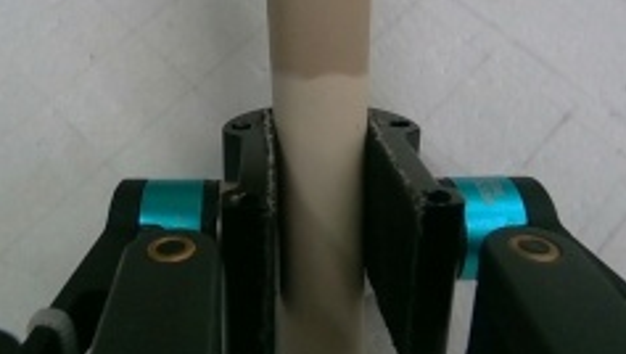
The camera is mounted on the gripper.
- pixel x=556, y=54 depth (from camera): 12.3 centimetres
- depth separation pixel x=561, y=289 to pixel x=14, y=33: 5.4 centimetres
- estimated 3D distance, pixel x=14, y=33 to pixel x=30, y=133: 2.5 centimetres
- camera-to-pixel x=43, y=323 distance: 6.3 centimetres
